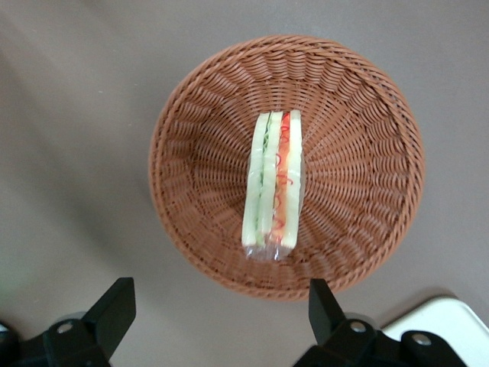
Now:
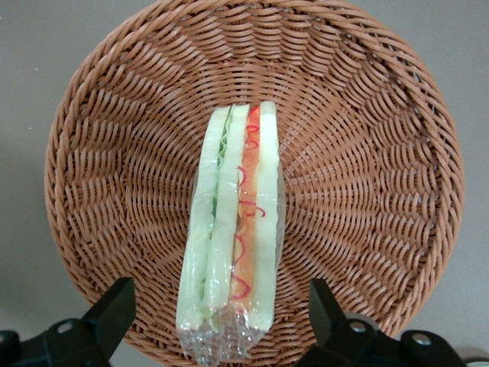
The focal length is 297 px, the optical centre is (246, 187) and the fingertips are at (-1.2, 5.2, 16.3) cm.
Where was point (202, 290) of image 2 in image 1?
[256, 224]
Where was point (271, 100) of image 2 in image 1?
[297, 108]
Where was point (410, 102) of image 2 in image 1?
[389, 113]
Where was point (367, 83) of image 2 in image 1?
[363, 98]
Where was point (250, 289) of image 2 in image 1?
[283, 224]
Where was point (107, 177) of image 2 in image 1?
[184, 158]
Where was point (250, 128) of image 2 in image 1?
[283, 128]
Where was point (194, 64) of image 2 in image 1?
[245, 83]
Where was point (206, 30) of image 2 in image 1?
[256, 64]
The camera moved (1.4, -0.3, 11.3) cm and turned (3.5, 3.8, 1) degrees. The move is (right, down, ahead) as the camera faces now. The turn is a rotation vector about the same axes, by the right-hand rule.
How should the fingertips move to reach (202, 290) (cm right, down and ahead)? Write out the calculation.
Match in image 1: (256, 224)
Lens distortion: small
With the camera's turn undone = (256, 224) rotated by (-3.5, -3.8, -1) degrees = (237, 243)
Parallax in y = 243 − 290 = -47 px
Pixels from centre = 243 − 187 = 56 px
Depth = (focal length × move down − pixels from centre × move ahead) ÷ parallax = (297 × (-0.3) − 56 × 11.3) ÷ (-47) = (-89.1 − 632.8) ÷ (-47) = -721.9 ÷ (-47) = 15.4 cm
Right of the camera = (x − centre x) × depth ÷ focal length = (202 − 246) × 15.4 ÷ 297 = -2.3 cm
Down from the camera = (y − centre y) × depth ÷ focal length = (290 − 187) × 15.4 ÷ 297 = 5.3 cm
Offset = (right, down, depth) − fingertips = (-2.3, 5.3, 15.4) − (-1.2, 5.2, 16.3) = (-1.1, 0.1, -0.9) cm
Between the fingers? yes
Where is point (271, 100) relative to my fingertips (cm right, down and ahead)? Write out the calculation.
Match in image 1: (297, 108)
Lens distortion: small
With the camera's turn undone = (297, 108) rotated by (-3.5, -3.8, -1) degrees = (275, 127)
Parallax in y = 127 − 100 = 27 px
Pixels from centre = 127 − 187 = -60 px
Depth = (focal length × move down − pixels from centre × move ahead) ÷ parallax = (297 × (-0.3) − (-60) × 11.3) ÷ 27 = (-89.1 − (-678)) ÷ 27 = 588.9 ÷ 27 = 21.8 cm
Right of the camera = (x − centre x) × depth ÷ focal length = (271 − 246) × 21.8 ÷ 297 = 1.8 cm
Down from the camera = (y − centre y) × depth ÷ focal length = (100 − 187) × 21.8 ÷ 297 = -6.4 cm
Offset = (right, down, depth) − fingertips = (1.8, -6.4, 21.8) − (-1.2, 5.2, 16.3) = (3.0, -11.6, 5.5) cm
Between the fingers? no
